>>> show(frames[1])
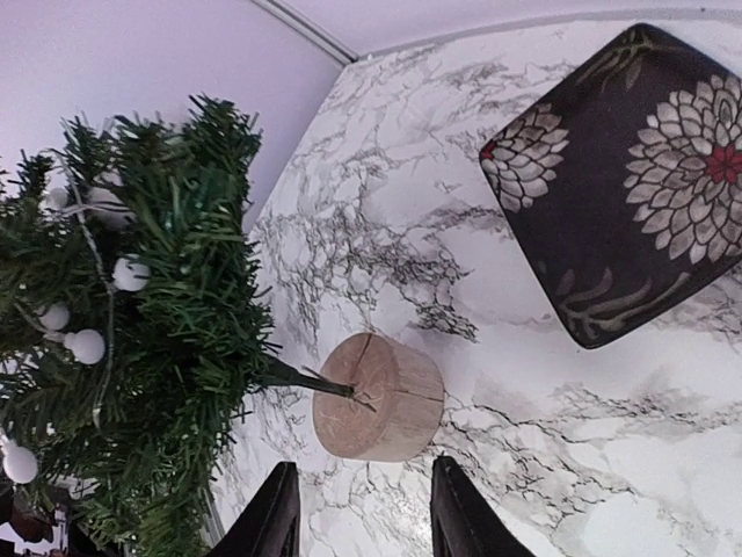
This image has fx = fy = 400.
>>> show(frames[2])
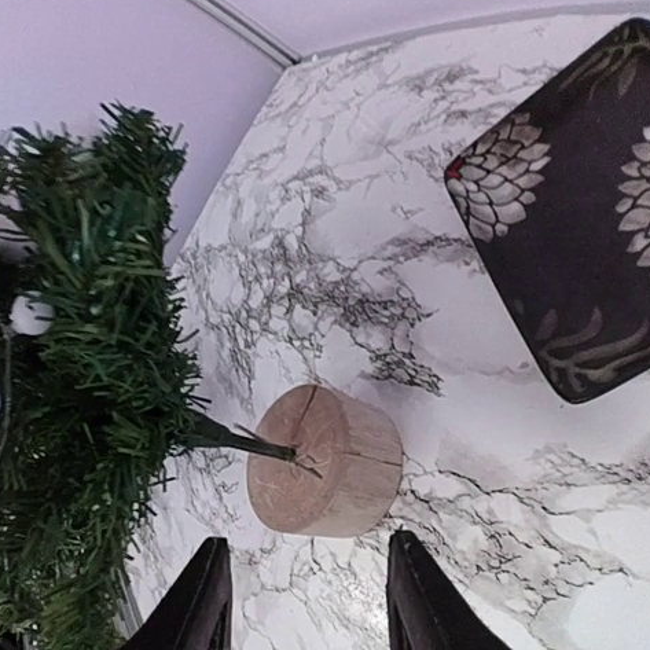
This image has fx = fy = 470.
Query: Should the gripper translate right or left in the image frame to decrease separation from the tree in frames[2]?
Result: left
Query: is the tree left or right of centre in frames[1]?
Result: left
